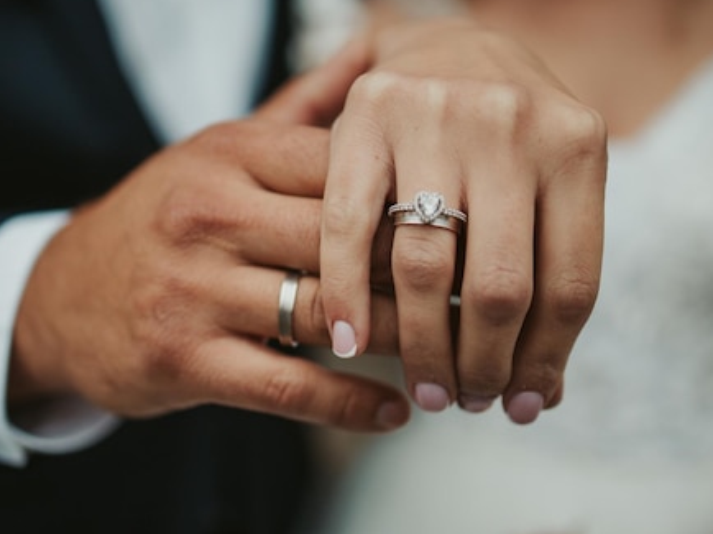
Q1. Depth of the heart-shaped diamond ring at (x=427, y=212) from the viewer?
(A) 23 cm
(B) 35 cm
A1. A

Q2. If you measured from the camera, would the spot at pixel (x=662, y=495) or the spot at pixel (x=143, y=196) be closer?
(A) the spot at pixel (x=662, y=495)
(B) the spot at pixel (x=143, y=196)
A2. B

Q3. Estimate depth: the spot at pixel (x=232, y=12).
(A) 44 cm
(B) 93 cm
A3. A

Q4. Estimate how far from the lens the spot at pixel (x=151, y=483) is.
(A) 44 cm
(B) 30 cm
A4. A

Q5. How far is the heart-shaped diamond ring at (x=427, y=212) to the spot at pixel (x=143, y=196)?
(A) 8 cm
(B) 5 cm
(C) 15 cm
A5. A

